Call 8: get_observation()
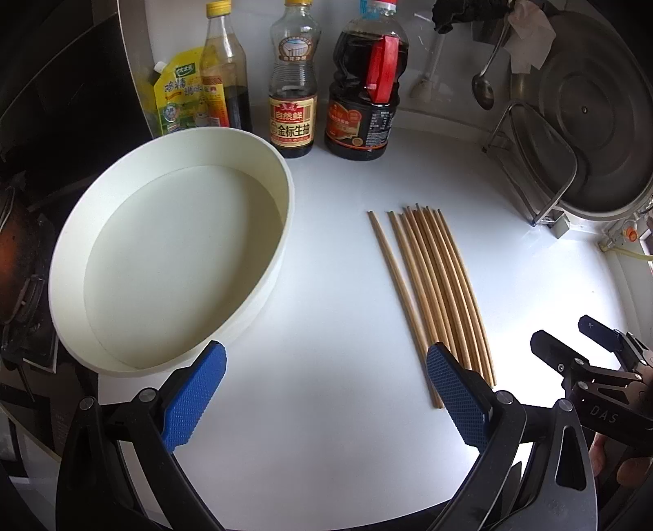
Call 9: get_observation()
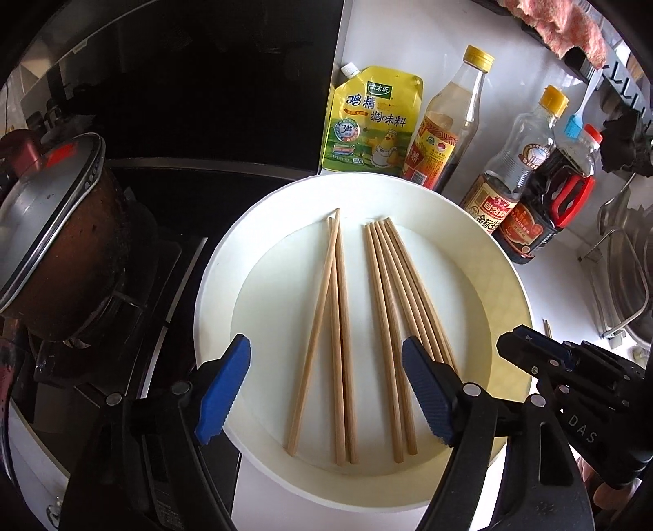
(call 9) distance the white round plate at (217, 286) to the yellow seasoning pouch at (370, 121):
300 millimeters
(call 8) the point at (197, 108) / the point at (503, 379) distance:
585 millimeters
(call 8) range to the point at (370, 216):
300 millimeters
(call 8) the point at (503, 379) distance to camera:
216 millimeters
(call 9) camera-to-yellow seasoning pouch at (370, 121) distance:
308 millimeters
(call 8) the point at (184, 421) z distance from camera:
64 millimeters
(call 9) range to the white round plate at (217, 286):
169 millimeters
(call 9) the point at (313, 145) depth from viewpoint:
301 millimeters
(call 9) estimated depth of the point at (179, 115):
266 millimeters
